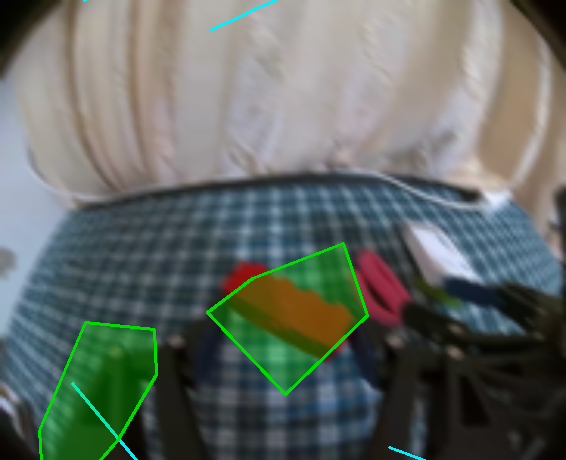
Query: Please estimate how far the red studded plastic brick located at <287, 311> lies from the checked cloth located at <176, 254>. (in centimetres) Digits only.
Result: 20.4
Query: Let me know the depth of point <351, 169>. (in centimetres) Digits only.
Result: 37.4
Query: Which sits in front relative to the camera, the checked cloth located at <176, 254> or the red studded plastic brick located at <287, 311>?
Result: red studded plastic brick
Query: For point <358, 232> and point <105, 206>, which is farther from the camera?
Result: point <105, 206>
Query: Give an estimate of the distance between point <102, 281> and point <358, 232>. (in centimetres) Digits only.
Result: 34.8
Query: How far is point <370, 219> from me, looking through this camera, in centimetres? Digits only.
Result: 28.8
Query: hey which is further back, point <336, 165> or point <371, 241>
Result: point <336, 165>
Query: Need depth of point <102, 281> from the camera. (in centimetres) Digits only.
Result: 21.1
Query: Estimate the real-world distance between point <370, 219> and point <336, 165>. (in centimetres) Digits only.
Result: 13.3
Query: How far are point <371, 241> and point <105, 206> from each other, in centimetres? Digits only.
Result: 49.6
